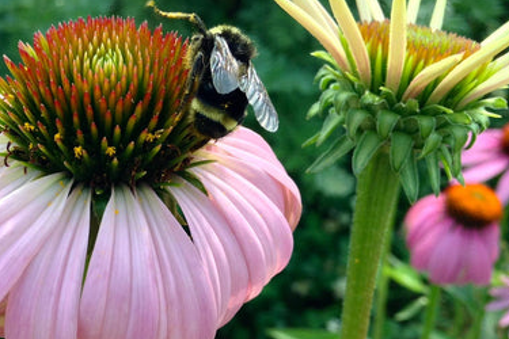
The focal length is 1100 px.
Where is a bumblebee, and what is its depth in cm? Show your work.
Location: (221, 79)
Edges: (190, 12), (269, 130)
Size in pixels = √((269 − 190)² + (130 − 12)²) = 142 px
True size ≈ 2.4 cm
Depth = focal length × true size ÷ size in pixels = 1100 × 2.4 ÷ 142 = 18.6 cm
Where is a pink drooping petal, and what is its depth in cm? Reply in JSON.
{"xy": [145, 288], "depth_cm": 16.9}
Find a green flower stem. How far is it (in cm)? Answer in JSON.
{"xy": [376, 338], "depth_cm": 29.0}
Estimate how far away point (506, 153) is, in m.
0.318
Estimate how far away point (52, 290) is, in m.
0.170
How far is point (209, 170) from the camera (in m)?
0.188
